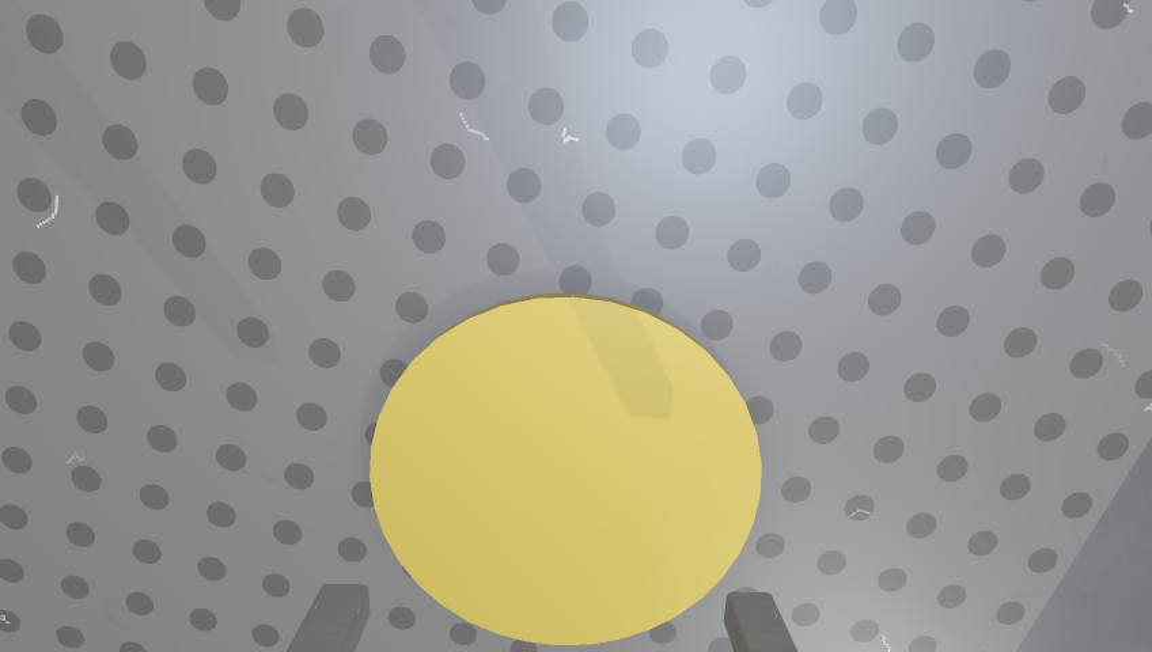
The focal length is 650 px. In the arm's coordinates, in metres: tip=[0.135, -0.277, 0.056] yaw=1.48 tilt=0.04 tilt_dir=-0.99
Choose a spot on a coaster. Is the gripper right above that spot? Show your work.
Coaster: pixel (565, 469)
Going straight down, the gripper lands at: (554, 525)
Error right in the picture ≈ 0.003 m
Error up in the picture ≈ 0.016 m
Picture right, in the arm's axes = (cos(yaw), sin(yaw)) = (cos(1.48), sin(1.48)) = (0.091, 0.996)
Picture up, in the arm's axes = (-sin(yaw), cos(yaw)) = (-0.996, 0.091)
Move = error right × picture right + error up × picture up = 0.003 × (0.091, 0.996) + 0.016 × (-0.996, 0.091) = (-0.016, 0.004) m
Goal = tip + move = (0.135, -0.277) + (-0.016, 0.004) = (0.119, -0.273) m
Distance to move = √((-0.016)² + 0.004²) = 0.016 m
Lined up (within 0.02 m)? 0.016 < 0.02, so yes
